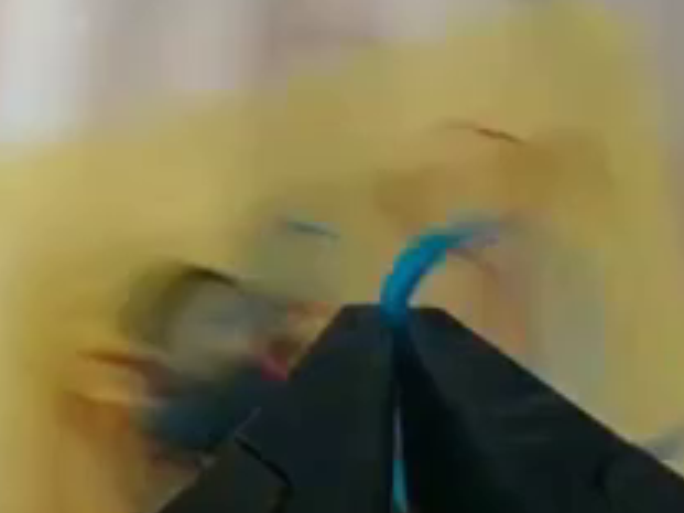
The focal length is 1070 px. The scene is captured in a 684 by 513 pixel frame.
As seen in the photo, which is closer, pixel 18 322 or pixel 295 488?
pixel 295 488

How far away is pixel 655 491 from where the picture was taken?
7.0 centimetres

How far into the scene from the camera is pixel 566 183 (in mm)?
346

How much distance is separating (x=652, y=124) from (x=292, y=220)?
4.85 inches

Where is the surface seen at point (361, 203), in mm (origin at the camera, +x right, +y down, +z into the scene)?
(6, -19, 365)

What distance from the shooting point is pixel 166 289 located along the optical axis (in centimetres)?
37.5

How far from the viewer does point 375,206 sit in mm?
363

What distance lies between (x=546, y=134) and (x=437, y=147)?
37 mm

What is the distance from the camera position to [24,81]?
42.9cm

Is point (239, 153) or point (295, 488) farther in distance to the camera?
point (239, 153)

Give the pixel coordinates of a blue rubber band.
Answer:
(437, 256)

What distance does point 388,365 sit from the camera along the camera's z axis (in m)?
0.091

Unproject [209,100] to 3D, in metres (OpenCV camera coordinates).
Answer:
(-0.050, -0.059, 0.399)

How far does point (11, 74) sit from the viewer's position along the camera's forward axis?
43.2 cm

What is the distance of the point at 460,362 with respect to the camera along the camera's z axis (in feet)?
0.304

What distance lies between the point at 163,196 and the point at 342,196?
0.069m

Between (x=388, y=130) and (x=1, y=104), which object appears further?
(x=1, y=104)

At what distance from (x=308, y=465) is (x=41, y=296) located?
0.337 meters
